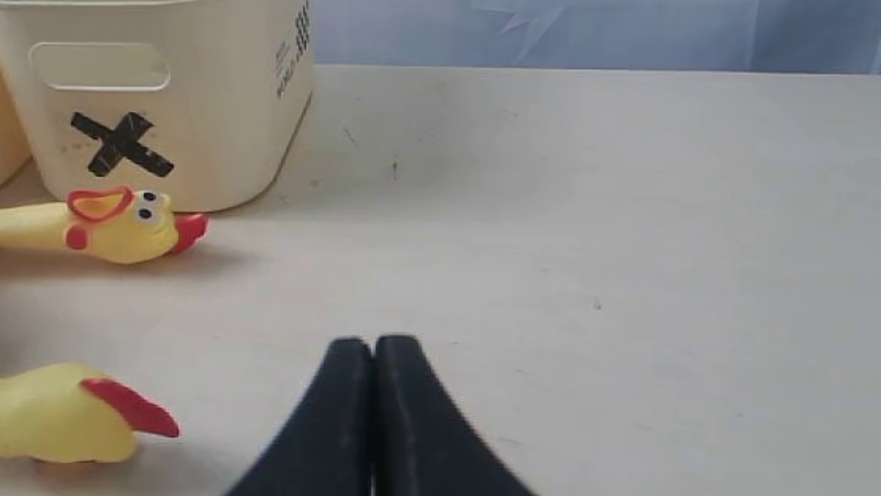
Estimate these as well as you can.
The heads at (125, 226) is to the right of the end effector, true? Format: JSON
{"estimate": false}
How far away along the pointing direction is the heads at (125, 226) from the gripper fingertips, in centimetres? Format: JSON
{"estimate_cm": 29.4}
